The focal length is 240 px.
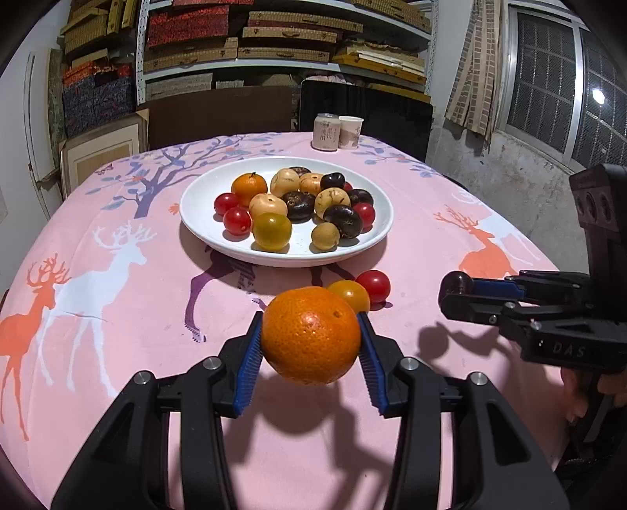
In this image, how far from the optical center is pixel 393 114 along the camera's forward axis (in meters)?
1.315

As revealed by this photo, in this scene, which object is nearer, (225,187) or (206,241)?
(206,241)

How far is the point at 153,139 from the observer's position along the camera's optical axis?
0.996m

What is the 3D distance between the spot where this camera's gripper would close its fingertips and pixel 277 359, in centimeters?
4.2

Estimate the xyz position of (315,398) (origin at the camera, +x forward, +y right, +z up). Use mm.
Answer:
(138, 3, -91)

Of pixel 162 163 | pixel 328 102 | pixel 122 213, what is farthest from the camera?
pixel 328 102

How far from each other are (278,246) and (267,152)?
36.2cm

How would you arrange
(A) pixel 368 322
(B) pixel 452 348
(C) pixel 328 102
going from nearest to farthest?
(A) pixel 368 322 < (B) pixel 452 348 < (C) pixel 328 102

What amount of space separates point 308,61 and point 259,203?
53.70 inches

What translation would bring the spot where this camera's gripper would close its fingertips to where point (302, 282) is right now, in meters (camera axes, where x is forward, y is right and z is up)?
(0.087, -0.007, 0.013)

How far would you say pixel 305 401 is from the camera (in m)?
0.136

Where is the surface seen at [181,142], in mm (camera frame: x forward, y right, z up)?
(1084, -709, 637)

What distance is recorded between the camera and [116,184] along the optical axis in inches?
13.97

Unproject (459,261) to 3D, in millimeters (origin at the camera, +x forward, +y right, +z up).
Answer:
(262, 189, -3)

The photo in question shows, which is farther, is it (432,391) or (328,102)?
(328,102)

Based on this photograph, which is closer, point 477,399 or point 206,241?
point 477,399

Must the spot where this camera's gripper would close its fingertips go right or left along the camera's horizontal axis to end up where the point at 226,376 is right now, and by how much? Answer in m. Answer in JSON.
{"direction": "left", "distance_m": 0.028}

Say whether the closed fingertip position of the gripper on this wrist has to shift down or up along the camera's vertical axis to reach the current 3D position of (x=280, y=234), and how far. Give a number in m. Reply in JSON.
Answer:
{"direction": "up", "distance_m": 0.057}

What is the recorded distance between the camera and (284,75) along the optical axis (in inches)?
44.57

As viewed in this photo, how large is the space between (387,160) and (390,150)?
0.331 ft

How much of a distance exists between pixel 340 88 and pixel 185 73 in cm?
88.8

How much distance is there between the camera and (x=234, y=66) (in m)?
0.972

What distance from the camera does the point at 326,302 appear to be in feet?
0.332

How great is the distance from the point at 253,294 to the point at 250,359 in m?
0.119

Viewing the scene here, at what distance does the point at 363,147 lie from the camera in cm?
60.1

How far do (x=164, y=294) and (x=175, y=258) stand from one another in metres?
0.048

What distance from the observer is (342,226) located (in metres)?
0.235
